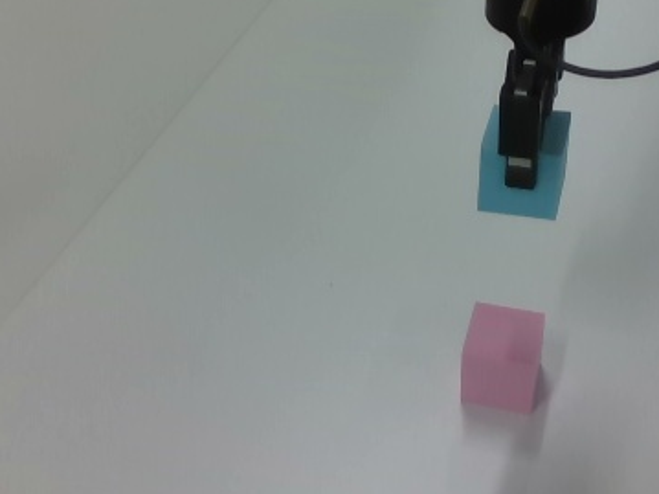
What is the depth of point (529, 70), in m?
0.755
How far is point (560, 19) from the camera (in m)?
0.735
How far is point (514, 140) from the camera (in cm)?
77.7
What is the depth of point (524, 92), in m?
0.740
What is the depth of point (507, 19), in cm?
74.7
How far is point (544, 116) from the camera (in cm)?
78.1
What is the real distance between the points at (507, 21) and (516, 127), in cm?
7.2
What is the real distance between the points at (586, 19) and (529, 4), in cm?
4.4
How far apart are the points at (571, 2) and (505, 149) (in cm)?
11.0
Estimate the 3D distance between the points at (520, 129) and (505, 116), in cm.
1.4
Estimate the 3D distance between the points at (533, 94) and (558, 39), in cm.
4.2
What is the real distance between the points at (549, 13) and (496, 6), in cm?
3.8
